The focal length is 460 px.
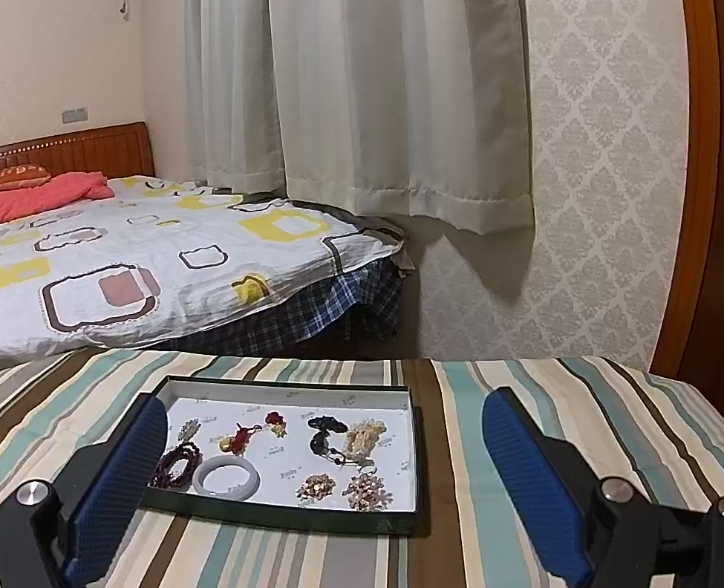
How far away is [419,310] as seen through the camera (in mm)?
1306

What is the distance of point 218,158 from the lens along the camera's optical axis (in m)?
1.657

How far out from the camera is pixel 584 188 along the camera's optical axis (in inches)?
33.53

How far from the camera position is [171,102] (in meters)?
2.323

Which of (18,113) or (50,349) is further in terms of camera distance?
(18,113)

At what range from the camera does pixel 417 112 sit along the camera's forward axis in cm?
103.7

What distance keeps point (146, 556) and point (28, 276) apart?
87.8 centimetres

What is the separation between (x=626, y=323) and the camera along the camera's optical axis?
0.857 meters

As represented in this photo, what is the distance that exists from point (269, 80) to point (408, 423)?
1.289 metres

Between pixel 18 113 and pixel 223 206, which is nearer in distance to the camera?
pixel 223 206

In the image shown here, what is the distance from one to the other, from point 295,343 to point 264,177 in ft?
2.349

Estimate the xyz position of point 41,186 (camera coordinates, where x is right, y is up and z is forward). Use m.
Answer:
(-1.654, 0.552, 1.887)

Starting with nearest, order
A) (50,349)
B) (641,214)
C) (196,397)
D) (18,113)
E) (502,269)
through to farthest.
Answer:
(196,397) → (50,349) → (641,214) → (502,269) → (18,113)

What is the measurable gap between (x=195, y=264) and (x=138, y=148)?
2.045 m

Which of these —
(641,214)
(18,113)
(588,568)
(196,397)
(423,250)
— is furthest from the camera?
(18,113)

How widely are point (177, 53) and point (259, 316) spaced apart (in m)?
1.929

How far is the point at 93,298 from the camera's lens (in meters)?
0.842

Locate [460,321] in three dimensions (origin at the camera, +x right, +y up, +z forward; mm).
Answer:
(265, -75, 1203)

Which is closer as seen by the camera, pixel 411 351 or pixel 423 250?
pixel 423 250

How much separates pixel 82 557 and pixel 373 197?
1.128 metres

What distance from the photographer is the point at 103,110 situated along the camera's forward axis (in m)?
2.394

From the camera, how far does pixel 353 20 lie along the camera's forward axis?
1003mm

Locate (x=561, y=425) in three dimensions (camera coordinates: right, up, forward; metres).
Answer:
(0.255, -0.166, 0.520)
